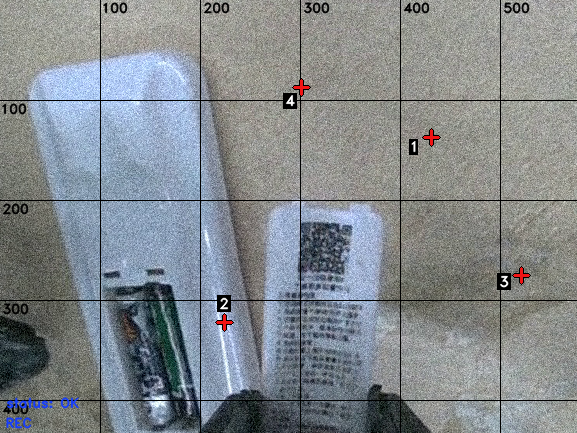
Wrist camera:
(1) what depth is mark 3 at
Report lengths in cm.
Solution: 17.6
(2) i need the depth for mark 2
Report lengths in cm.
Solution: 18.6
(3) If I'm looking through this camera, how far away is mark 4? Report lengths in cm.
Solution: 18.1
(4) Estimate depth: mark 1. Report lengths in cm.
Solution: 17.4
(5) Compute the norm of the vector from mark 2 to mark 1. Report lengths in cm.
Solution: 7.5
